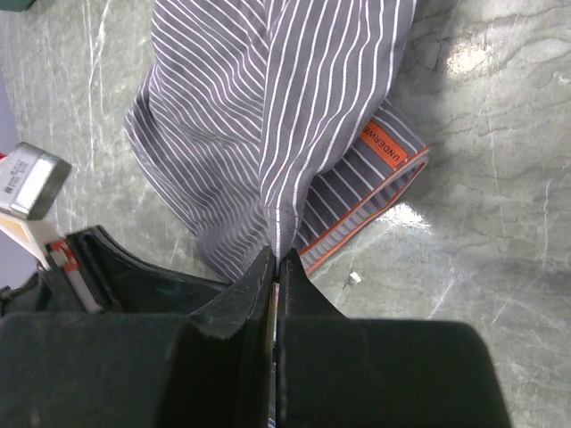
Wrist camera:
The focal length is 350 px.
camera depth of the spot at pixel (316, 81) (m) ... 0.18
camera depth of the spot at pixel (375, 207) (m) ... 0.18
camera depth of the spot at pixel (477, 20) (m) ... 0.14
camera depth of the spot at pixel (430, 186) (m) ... 0.17
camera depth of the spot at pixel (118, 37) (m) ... 0.33
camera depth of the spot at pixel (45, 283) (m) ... 0.22
